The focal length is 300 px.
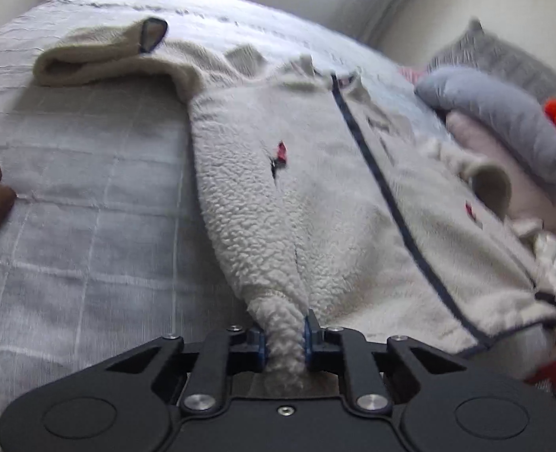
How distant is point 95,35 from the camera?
369mm

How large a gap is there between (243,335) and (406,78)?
1.675 meters

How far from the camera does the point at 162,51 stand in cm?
41.3

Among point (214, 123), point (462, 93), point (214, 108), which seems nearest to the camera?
point (214, 123)

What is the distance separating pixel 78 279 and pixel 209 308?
9.5 centimetres

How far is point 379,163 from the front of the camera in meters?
0.414

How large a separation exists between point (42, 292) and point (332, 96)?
55.8 cm

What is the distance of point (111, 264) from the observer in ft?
0.592

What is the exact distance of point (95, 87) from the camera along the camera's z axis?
11.80 inches

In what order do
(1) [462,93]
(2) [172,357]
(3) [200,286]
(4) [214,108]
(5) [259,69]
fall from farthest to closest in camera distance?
(1) [462,93]
(5) [259,69]
(4) [214,108]
(3) [200,286]
(2) [172,357]

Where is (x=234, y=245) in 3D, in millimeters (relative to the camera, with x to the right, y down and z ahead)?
(-25, 11, 167)

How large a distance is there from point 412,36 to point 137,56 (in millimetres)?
2541

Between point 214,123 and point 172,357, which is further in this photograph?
point 214,123

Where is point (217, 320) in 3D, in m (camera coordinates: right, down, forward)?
(-0.041, 0.062, 0.187)

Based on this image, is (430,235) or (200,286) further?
(430,235)

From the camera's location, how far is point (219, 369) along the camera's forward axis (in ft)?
0.239

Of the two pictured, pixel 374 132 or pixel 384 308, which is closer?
pixel 384 308

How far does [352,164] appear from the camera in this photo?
0.373m

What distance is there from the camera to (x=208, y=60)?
420 millimetres

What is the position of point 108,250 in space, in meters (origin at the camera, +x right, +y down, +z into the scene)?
(-0.122, 0.015, 0.186)

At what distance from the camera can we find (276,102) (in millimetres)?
410

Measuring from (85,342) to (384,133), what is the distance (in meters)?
0.561

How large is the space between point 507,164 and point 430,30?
1834 mm
